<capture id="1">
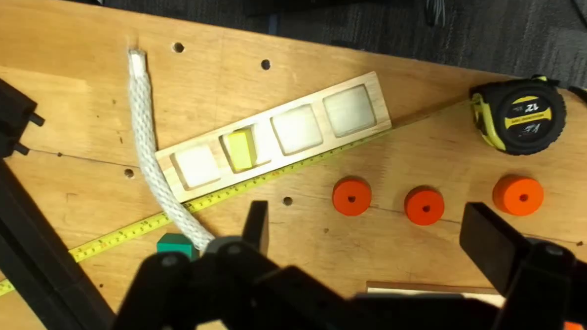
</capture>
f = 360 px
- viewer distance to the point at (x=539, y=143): 293mm.
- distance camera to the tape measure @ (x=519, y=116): 291mm.
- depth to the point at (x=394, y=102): 328mm.
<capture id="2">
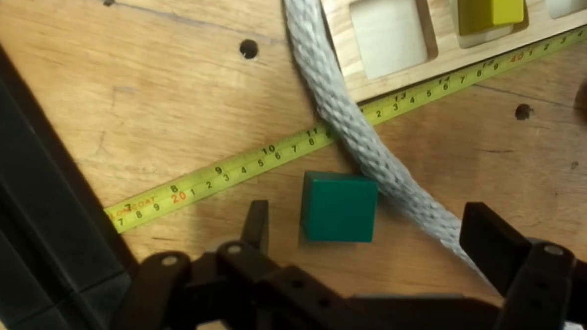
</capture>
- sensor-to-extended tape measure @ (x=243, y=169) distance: 193mm.
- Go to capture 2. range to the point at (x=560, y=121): 209mm.
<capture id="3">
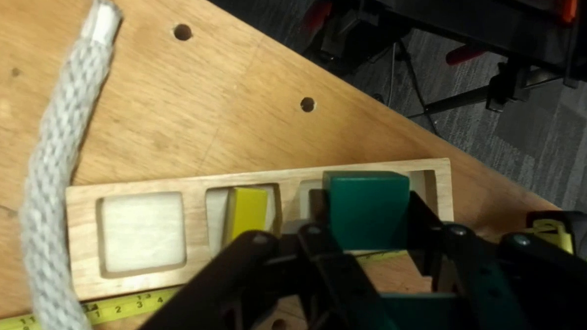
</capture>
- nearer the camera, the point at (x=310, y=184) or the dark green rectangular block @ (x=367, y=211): The dark green rectangular block @ (x=367, y=211).
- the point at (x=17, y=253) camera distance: 172mm.
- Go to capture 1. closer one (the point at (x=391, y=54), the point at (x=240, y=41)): The point at (x=240, y=41).
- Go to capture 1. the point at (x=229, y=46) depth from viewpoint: 324mm.
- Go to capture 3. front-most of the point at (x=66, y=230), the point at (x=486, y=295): The point at (x=486, y=295).
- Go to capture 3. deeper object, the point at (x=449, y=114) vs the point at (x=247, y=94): The point at (x=449, y=114).
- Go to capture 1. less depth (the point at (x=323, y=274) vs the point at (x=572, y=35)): The point at (x=323, y=274).
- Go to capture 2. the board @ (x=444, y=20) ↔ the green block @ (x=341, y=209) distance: 107mm.
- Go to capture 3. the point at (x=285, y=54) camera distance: 214mm.
